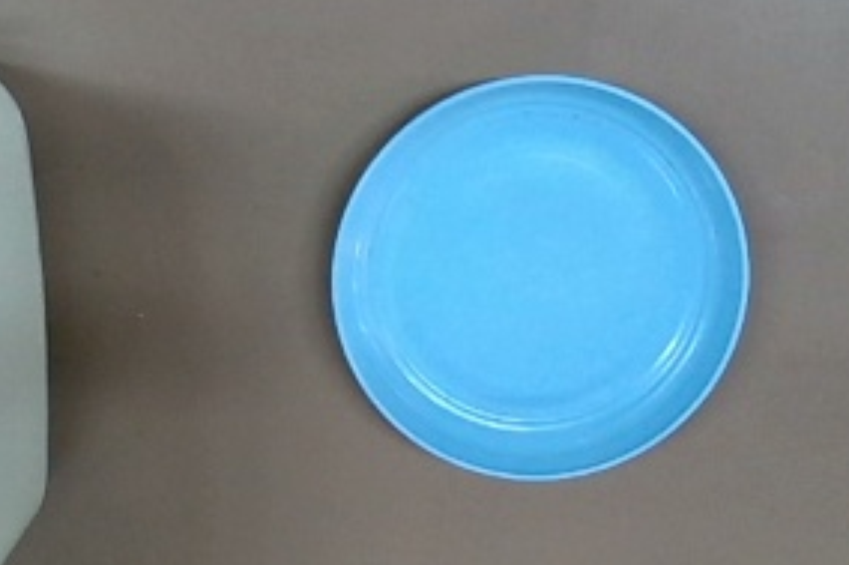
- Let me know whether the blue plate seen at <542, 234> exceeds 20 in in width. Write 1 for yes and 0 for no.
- 0
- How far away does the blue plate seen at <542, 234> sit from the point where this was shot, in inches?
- around 22.2 in
